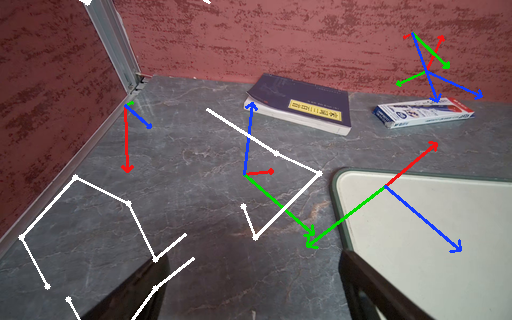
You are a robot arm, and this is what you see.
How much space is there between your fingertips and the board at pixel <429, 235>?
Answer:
22.1 cm
